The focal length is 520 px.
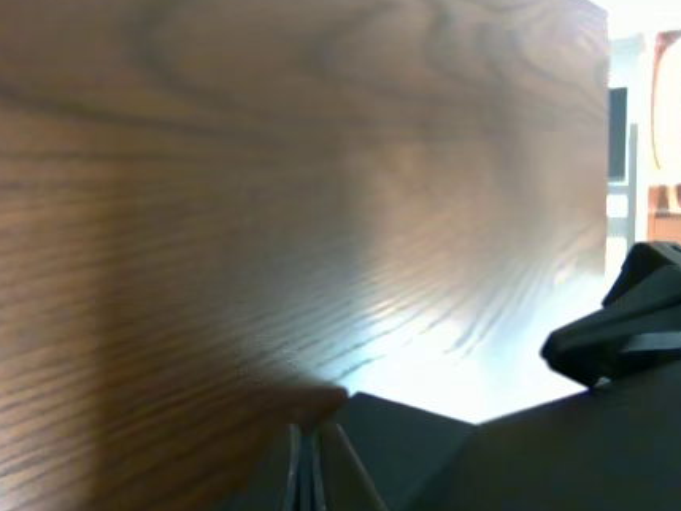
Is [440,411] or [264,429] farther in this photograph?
[440,411]

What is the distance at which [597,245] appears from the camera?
0.81 meters

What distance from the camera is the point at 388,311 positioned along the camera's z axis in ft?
1.20

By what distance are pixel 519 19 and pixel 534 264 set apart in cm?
25.5

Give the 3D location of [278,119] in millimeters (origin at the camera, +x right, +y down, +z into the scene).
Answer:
(-33, -72, 273)

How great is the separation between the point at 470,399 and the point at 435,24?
0.32 metres

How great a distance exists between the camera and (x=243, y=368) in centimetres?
26.4

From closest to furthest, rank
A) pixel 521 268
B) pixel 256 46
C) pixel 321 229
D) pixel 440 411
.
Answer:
pixel 256 46
pixel 321 229
pixel 440 411
pixel 521 268

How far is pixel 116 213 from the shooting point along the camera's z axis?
205 mm

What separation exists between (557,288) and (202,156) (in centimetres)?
55.2

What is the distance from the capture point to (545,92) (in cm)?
58.8

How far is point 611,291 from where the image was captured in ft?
0.93

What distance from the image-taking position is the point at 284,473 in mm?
71

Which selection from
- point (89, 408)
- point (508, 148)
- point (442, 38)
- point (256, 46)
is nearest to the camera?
point (89, 408)

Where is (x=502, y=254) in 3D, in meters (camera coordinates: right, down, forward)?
(0.158, 0.000, 0.522)

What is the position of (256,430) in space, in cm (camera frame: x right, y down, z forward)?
(-4.6, 9.5, 27.3)

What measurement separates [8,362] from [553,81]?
607mm

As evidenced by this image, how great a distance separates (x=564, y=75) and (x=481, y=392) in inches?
15.40

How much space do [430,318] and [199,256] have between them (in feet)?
0.76

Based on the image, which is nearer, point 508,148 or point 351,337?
point 351,337

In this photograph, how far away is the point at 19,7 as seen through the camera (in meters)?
0.17

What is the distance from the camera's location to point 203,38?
0.23 meters

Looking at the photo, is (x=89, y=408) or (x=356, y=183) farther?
(x=356, y=183)
